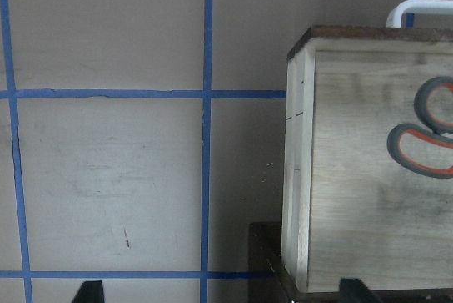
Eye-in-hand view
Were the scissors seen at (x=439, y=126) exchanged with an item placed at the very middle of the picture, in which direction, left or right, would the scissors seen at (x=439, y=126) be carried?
Left
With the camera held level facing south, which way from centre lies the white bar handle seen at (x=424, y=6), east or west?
West
